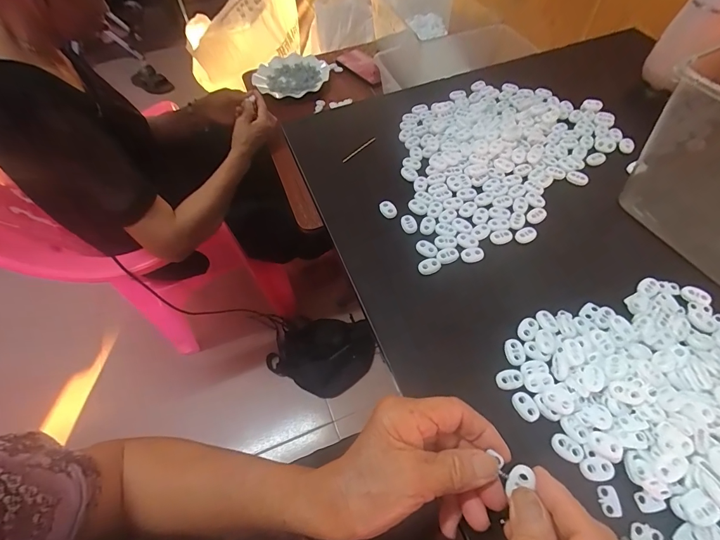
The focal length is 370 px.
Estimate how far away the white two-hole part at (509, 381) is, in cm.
30.0
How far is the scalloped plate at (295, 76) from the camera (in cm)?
95.3
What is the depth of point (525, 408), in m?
0.286
